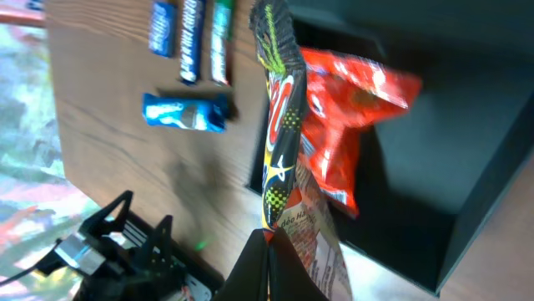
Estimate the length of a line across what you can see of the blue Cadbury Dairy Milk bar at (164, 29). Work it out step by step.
Actual span ~ 3.7 cm
Opposite edges: (151, 28), (175, 30)
Apparent span = sqrt((175 - 151)**2 + (30 - 28)**2) = 24 px
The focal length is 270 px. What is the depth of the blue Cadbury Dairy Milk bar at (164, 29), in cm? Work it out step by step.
Distance = focal length * actual span / apparent span = 270 * 3.7 / 24 = 41.6 cm
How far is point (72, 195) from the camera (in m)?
1.132
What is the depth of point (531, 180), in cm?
22.6
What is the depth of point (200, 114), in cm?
36.6
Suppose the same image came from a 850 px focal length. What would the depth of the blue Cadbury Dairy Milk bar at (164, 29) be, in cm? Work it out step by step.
Distance = focal length * actual span / apparent span = 850 * 3.7 / 24 = 131.0 cm
